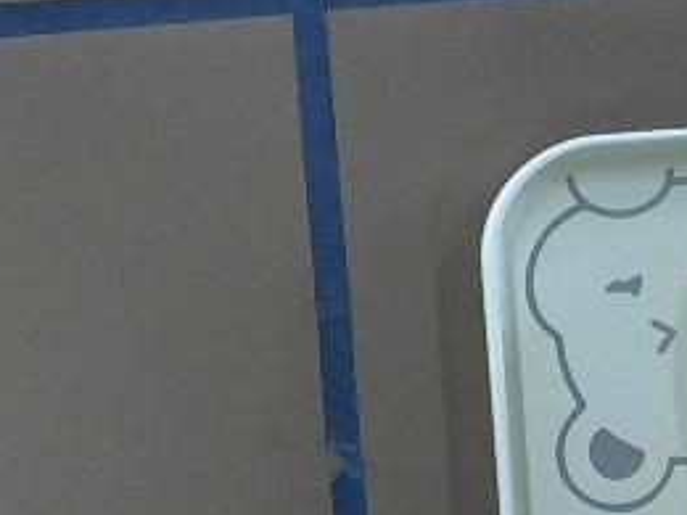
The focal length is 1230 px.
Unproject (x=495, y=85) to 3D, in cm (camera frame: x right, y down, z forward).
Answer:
(4.4, -5.0, 36.5)

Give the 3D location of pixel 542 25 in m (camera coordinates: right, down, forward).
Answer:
(0.058, -0.068, 0.365)

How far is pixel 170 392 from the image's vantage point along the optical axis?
0.357m

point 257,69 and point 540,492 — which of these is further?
point 540,492

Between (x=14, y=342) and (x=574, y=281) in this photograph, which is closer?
(x=14, y=342)

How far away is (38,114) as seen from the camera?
0.344 m

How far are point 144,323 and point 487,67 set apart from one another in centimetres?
12.4

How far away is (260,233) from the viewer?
35.7cm

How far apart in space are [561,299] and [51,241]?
149mm

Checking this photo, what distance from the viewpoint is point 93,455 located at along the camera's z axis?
1.166ft

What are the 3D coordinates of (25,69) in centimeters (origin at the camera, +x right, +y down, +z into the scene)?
(-9.1, -5.4, 34.3)

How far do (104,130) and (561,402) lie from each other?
0.508 ft

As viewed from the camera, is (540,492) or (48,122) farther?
(540,492)

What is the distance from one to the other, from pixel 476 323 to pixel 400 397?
0.031 metres

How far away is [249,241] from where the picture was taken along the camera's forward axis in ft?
1.171

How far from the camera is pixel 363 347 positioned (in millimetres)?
365

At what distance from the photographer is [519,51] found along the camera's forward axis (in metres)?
0.365

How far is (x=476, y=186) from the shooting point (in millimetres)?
367

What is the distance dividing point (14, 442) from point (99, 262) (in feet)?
0.189

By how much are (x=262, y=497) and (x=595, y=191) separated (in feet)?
0.431

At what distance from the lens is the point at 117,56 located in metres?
0.346
